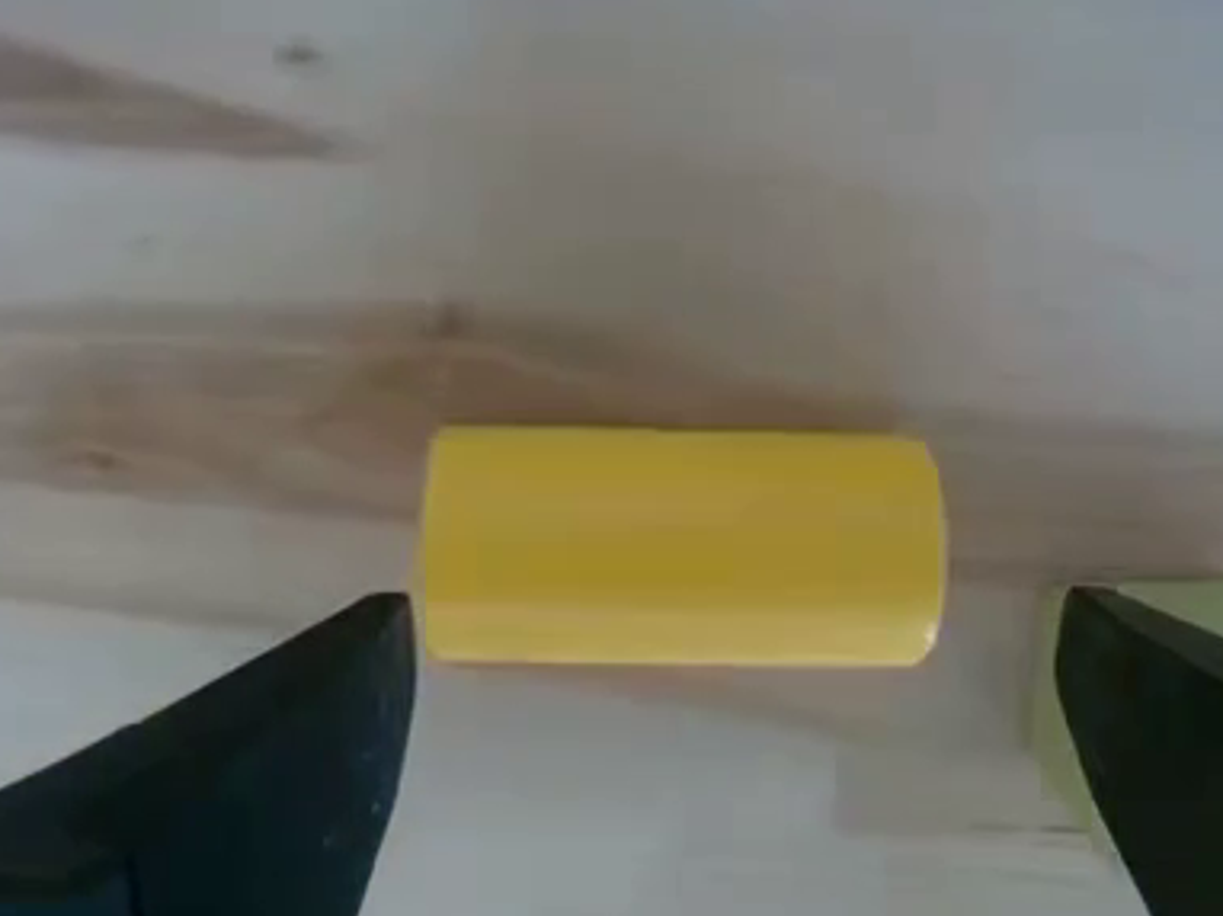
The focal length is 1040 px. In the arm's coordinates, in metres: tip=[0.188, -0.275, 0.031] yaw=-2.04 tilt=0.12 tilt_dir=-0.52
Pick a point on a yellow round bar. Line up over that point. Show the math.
Yellow round bar: pixel (680, 549)
Spot straight below the gripper: (734, 610)
Offset right in the image ≈ -0.006 m
Offset up in the image ≈ 0.007 m
Image right, in the arm's axes = (cos(yaw), sin(yaw)) = (cos(-2.04), sin(-2.04)) = (-0.452, -0.892)
Image up, in the arm's axes = (-sin(yaw), cos(yaw)) = (0.892, -0.452)
Move = offset right × image right + offset up × image up = -0.006 × (-0.452, -0.892) + 0.007 × (0.892, -0.452) = (0.009, 0.002) m
New position = tip + move = (0.188, -0.275) + (0.009, 0.002) = (0.197, -0.273) m
Distance to move = √(0.009² + 0.002²) = 0.009 m
Lined up already (within 0.02 m)? 0.009 < 0.02, so yes
